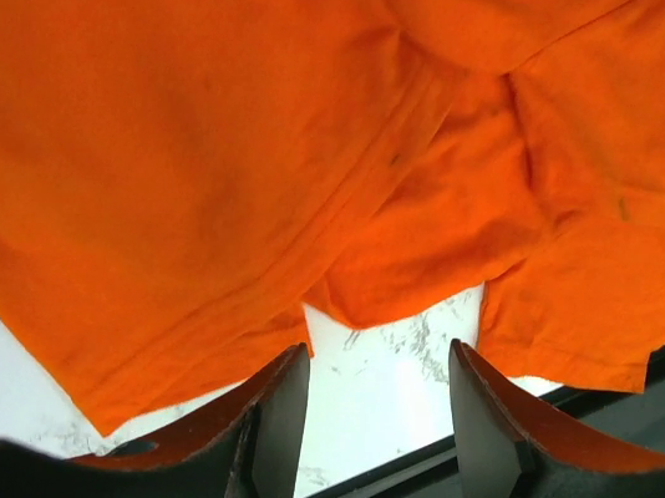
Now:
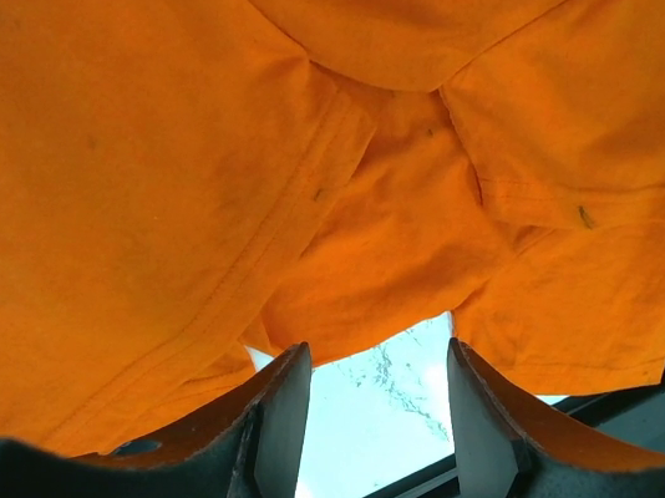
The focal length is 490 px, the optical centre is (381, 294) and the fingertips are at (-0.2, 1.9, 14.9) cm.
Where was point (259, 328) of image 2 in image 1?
[323, 285]
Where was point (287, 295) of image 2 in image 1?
[345, 257]
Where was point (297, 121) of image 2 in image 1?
[384, 87]
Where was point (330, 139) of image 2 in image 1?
[412, 107]
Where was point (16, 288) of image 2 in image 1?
[105, 224]
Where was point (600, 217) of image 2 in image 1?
[634, 210]
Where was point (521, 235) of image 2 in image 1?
[560, 220]
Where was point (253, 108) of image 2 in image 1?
[346, 70]
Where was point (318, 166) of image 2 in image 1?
[398, 132]
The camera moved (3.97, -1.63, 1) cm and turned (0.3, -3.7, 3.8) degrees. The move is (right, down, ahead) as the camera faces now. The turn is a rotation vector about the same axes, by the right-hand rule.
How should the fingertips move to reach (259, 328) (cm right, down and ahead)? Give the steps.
Match in image 1: (323, 285)
Lens distortion: small
Corrected for the turn = (323, 285) rotated by (-0.3, 3.7, -3.8) degrees = (354, 290)
Shift in x = 354 − 259 = 95 px
Pixels from centre = 354 − 381 = -27 px
Depth = (focal length × move right − pixels from centre × move ahead) / shift = (490 × 3.97 − (-27) × 1) / 95 = (1945.3 − (-27)) / 95 = 1972.3 / 95 = 20.8 cm
Right of the camera = (x − centre x) × depth / focal length = (259 − 381) × 20.8 / 490 = -5.2 cm
Down from the camera = (y − centre y) × depth / focal length = (328 − 294) × 20.8 / 490 = 1.4 cm
From the fingertips = (right, down, depth) − fingertips = (-5.2, 1.4, 20.8) − (-0.2, 1.9, 14.9) = (-5.0, -0.5, 5.9) cm
Between the fingers? no
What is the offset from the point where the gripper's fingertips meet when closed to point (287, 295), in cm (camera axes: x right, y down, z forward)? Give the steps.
Match in image 1: (345, 257)
Lens distortion: small
Corrected for the turn = (345, 257) rotated by (-0.3, 3.7, -3.8) degrees = (374, 261)
Shift in x = 374 − 287 = 87 px
Pixels from centre = 374 − 381 = -7 px
Depth = (focal length × move right − pixels from centre × move ahead) / shift = (490 × 3.97 − (-7) × 1) / 87 = (1945.3 − (-7)) / 87 = 1952.3 / 87 = 22.4 cm
Right of the camera = (x − centre x) × depth / focal length = (287 − 381) × 22.4 / 490 = -4.3 cm
Down from the camera = (y − centre y) × depth / focal length = (295 − 294) × 22.4 / 490 = 0.0 cm
From the fingertips = (right, down, depth) − fingertips = (-4.3, 0.0, 22.4) − (-0.2, 1.9, 14.9) = (-4.1, -1.9, 7.5) cm
Between the fingers? no
